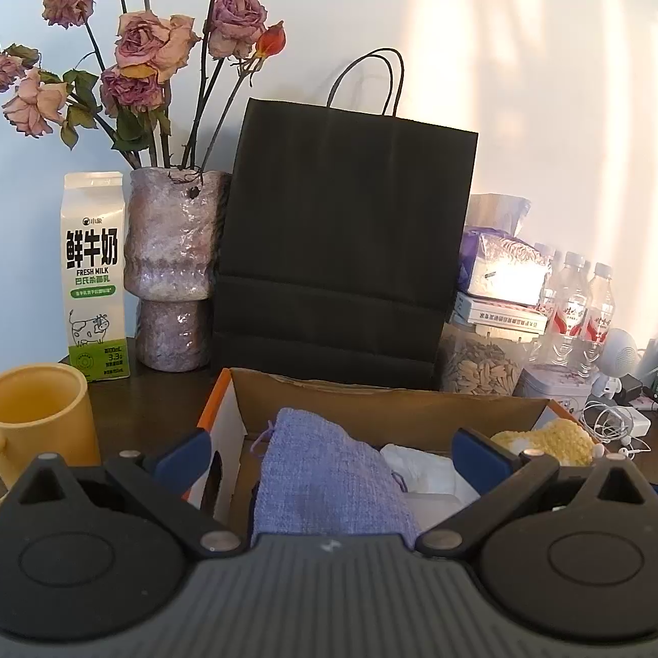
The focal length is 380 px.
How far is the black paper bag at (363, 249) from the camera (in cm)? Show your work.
Real size ≈ 25.2 cm
Endpoints: (224, 229), (457, 263)
Apparent size = √((457 − 224)² + (263 − 229)²) = 235 px
Depth = focal length × real size / apparent size = 380 × 25.2 / 235 = 40.7 cm
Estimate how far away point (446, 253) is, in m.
0.380
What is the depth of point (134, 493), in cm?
6.9
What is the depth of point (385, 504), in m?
0.198
